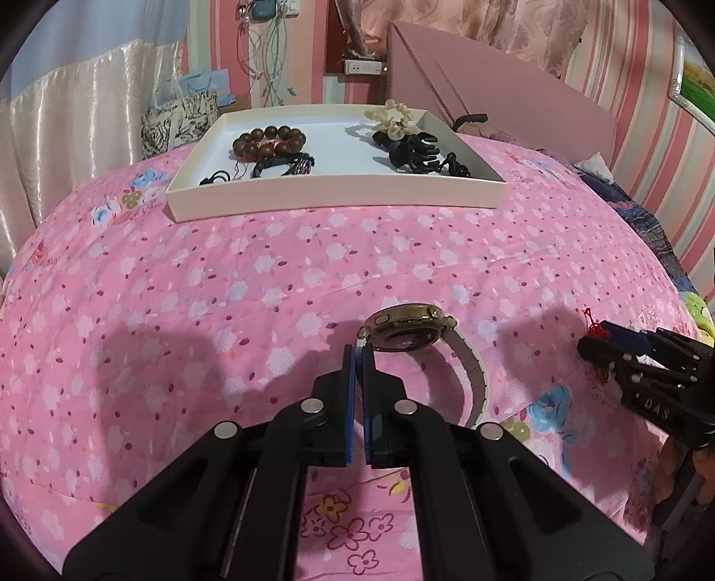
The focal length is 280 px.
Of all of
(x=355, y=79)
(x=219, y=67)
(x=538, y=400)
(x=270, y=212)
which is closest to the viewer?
(x=538, y=400)

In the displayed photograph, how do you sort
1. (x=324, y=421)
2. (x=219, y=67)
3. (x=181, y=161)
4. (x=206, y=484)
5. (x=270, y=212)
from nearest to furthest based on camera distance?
(x=206, y=484) → (x=324, y=421) → (x=270, y=212) → (x=181, y=161) → (x=219, y=67)

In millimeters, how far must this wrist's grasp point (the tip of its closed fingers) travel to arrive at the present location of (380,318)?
22

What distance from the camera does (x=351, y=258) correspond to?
0.651 feet

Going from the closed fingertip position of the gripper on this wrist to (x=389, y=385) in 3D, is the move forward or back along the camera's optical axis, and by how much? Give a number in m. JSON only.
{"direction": "back", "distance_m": 0.039}

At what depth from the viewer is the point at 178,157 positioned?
0.929 feet

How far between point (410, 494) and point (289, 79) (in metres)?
1.19

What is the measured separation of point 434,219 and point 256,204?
0.16 metres

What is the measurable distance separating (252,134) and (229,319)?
279mm

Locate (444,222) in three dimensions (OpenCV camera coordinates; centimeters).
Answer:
(8.0, -5.7, 23.9)

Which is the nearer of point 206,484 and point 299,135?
point 206,484

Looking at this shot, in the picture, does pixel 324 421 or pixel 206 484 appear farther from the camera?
pixel 324 421

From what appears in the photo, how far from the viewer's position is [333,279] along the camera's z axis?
18.4 cm

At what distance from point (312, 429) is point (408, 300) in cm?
12.0

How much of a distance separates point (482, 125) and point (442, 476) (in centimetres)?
131.3

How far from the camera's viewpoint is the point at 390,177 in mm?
222

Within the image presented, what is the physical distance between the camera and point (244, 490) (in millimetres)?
55

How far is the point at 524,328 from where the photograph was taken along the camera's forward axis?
0.17m

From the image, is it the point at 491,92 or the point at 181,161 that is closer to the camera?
the point at 181,161

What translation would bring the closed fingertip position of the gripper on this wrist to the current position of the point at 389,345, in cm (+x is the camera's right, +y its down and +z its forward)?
(1.7, -0.3, 1.3)

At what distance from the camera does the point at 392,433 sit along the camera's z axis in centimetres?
7.0

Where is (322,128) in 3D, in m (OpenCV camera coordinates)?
(-0.051, -0.235, 0.363)

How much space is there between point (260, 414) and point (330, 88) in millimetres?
1172

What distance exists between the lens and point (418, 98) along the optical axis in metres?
0.90

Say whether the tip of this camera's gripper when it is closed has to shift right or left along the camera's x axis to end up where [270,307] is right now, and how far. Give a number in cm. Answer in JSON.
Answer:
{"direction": "left", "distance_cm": 5.3}

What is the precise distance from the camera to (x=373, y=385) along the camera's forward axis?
0.09 meters

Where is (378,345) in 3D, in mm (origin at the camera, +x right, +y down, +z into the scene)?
(11, 32, 144)
